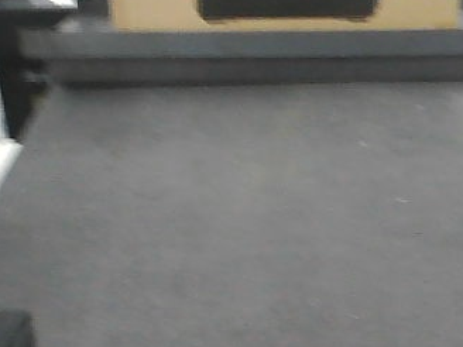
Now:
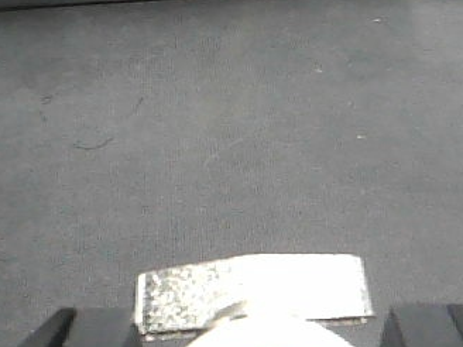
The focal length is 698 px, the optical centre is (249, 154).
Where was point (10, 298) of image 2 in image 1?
[70, 311]
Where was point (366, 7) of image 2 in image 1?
[410, 98]
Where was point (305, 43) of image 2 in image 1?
[352, 123]
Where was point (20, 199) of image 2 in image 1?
[85, 233]
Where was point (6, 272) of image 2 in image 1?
[67, 291]
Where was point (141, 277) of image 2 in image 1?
moved
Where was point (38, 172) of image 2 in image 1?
[103, 213]
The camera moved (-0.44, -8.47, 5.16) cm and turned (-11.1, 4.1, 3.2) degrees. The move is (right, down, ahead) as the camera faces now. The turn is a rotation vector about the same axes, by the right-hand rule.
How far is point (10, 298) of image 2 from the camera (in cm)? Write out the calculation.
In image 1: (70, 311)
Lens distortion: small
With the camera's turn undone = (70, 311) rotated by (11.1, -4.1, -3.2) degrees = (26, 186)
Parallax in y = 186 - 298 = -112 px
Pixels from centre = 186 - 154 = 32 px
Depth = (focal length · move down - pixels from centre · move ahead) / parallax = (698 · (-8.47) - 32 · 5.16) / (-112) = (-5912.06 - 165.12) / (-112) = -6077.18 / (-112) = 54.3 cm
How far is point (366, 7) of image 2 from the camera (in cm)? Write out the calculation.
In image 1: (410, 98)
Lens distortion: small
With the camera's turn undone = (410, 98) rotated by (11.1, -4.1, -3.2) degrees = (356, -48)
Parallax in y = -48 - 7 = -55 px
Pixels from centre = -48 - 154 = -202 px
Depth = (focal length · move down - pixels from centre · move ahead) / parallax = (698 · (-8.47) - (-202) · 5.16) / (-55) = (-5912.06 - (-1042.32)) / (-55) = -4869.74 / (-55) = 88.5 cm
